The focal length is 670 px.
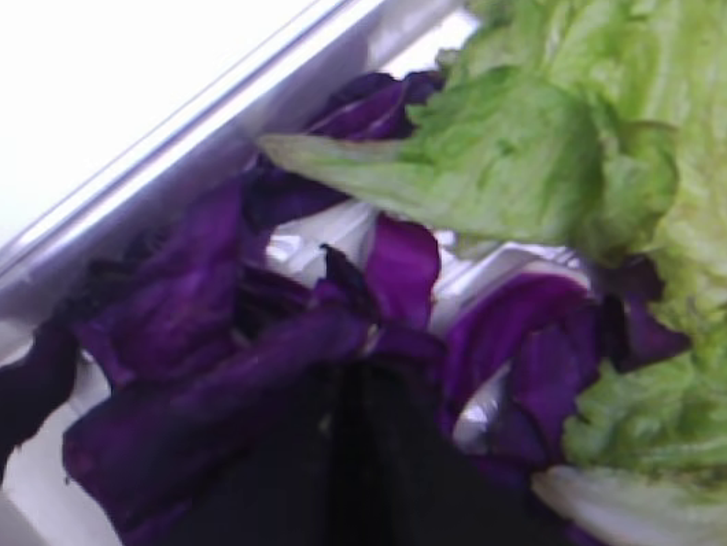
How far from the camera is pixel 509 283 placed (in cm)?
13.3

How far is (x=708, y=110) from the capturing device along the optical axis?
131mm

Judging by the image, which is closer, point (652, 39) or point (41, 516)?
point (652, 39)

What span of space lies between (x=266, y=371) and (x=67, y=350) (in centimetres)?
4.4

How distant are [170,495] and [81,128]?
76 mm

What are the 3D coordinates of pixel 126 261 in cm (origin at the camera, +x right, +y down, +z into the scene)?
(-4.1, -0.2, 11.5)

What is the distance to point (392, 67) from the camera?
134 mm

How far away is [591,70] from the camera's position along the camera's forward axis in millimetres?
122

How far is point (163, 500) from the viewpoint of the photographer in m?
0.122

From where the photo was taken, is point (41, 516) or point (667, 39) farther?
point (41, 516)

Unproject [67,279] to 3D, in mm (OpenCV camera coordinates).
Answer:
(-52, 1, 117)

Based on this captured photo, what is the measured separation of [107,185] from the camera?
10.7 cm

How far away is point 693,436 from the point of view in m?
0.134

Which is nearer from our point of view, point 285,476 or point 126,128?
point 285,476

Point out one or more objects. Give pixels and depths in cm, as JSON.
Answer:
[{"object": "cabbage", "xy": [221, 373], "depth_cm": 12.3}]

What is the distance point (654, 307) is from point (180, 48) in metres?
0.107

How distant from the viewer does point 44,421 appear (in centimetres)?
13.0

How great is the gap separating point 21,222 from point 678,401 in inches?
5.50
